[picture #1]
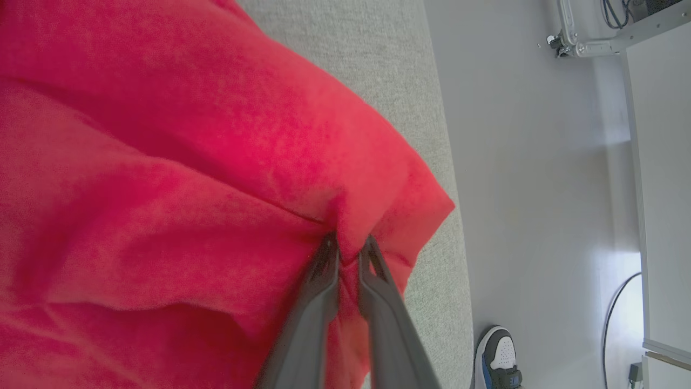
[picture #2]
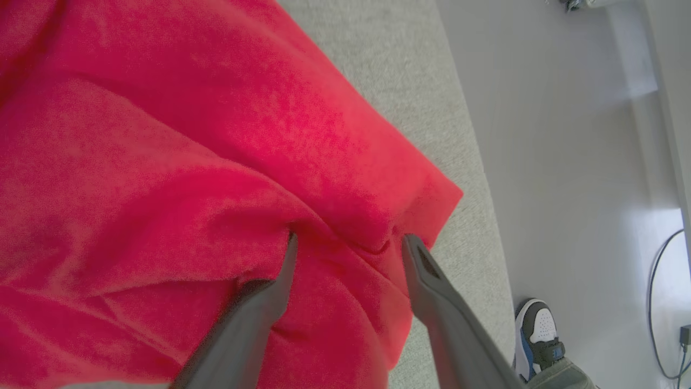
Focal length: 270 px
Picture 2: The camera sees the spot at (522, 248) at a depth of 615 millimetres.
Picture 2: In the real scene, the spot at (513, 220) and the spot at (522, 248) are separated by 75 millimetres, point to point.
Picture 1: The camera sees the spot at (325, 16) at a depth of 159 millimetres.
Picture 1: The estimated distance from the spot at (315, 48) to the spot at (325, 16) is 25 millimetres.
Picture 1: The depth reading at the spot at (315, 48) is 154 millimetres.
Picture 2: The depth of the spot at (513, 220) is 596 millimetres.
